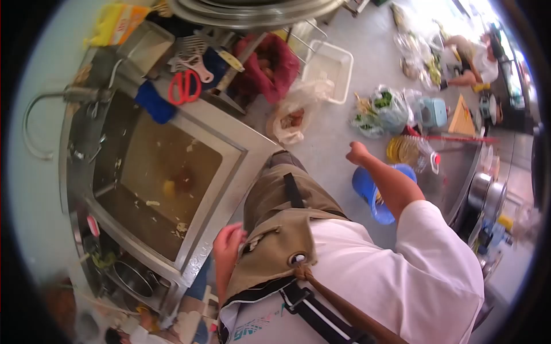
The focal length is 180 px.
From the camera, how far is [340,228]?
1.029 feet

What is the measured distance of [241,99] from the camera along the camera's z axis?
1.150m

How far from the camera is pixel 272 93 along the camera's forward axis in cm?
89.3

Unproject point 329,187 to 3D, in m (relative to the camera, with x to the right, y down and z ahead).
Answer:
(0.419, 0.157, 1.349)

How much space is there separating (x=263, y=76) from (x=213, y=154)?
49.3cm

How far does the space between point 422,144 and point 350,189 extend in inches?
28.07

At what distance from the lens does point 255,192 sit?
714 millimetres

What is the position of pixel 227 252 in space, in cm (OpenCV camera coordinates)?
(-10.6, 18.6, 34.3)

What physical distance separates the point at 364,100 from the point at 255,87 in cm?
79.8

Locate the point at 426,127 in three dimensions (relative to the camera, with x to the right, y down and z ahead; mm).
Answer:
(1444, -382, 1213)

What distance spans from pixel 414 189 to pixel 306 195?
0.289 m

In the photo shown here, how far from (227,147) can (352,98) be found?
3.884 feet

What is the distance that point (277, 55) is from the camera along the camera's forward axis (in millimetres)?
856

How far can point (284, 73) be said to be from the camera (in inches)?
34.11

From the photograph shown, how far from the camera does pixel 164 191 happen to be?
630 mm

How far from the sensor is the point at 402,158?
3.929ft

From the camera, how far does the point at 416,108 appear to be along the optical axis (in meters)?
1.198
